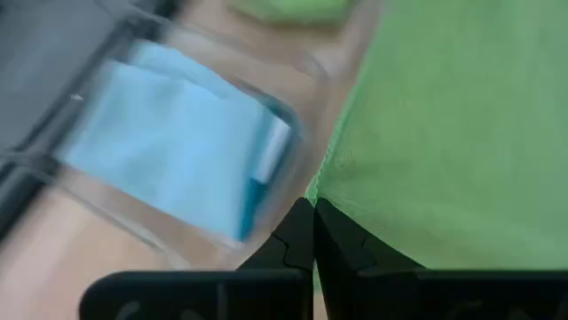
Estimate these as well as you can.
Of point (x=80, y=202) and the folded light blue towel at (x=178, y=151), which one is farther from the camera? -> point (x=80, y=202)
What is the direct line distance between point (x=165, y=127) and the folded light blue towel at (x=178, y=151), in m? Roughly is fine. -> around 0.03 m
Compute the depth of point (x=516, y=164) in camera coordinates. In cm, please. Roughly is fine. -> around 25 cm
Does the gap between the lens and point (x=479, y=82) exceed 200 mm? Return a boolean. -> true
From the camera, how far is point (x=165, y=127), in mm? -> around 265 mm
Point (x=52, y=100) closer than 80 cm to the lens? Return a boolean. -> true
